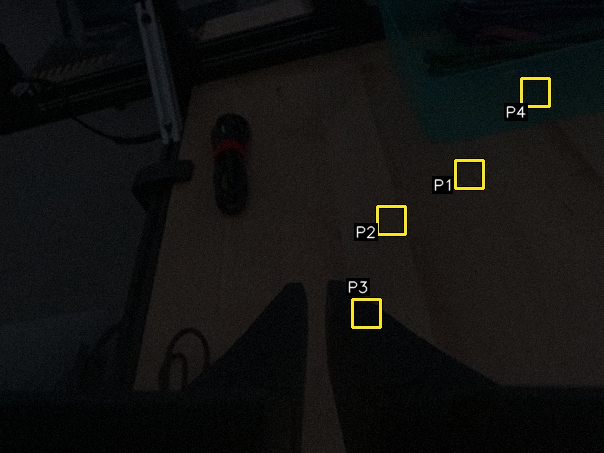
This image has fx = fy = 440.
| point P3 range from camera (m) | 0.087 |
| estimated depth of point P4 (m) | 0.337 |
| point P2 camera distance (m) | 0.330 |
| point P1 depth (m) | 0.344 |
